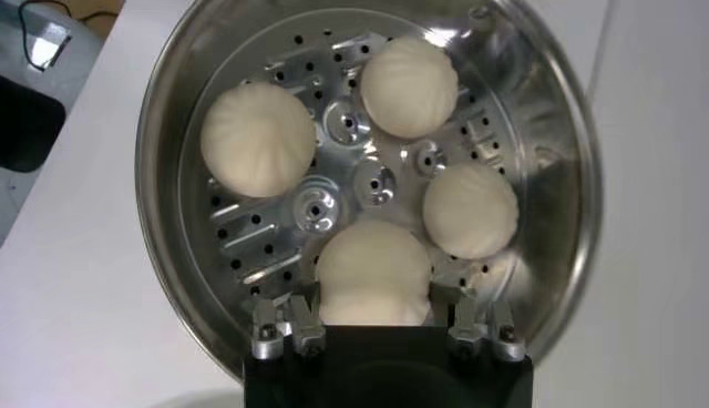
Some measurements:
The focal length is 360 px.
<question>What depth does the camera see point (133, 143) at, in centimeters?</question>
<answer>Estimated at 37.1 cm.</answer>
<question>Report the point-to-point distance between point (672, 205) and point (57, 284). I need it in centimeters.</question>
<answer>Estimated: 69.4 cm.</answer>
<question>Report the depth value at point (672, 205). I need it in centimeters.</question>
<answer>Looks like 45.0 cm.</answer>
<question>what depth is point (33, 41) at
I need it in centimeters.</question>
<answer>I'd estimate 82.6 cm.</answer>
